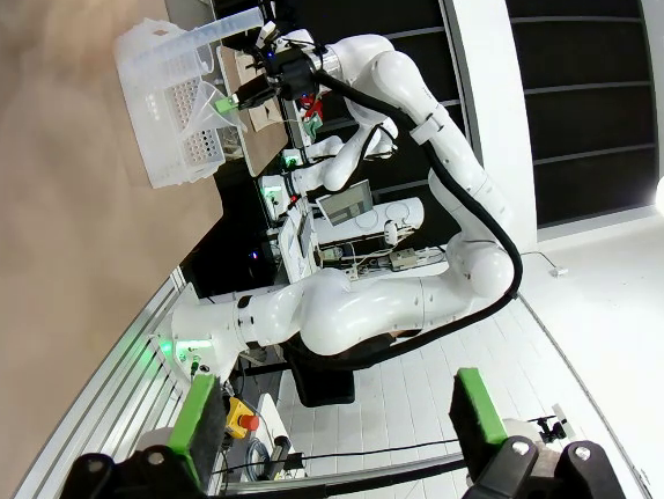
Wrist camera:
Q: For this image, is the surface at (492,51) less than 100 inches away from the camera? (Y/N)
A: N
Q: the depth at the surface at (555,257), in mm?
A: 4112 millimetres
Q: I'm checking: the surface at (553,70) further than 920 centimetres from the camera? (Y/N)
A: N
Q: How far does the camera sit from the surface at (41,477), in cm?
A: 38.7 centimetres
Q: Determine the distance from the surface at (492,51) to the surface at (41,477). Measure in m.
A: 4.768 metres
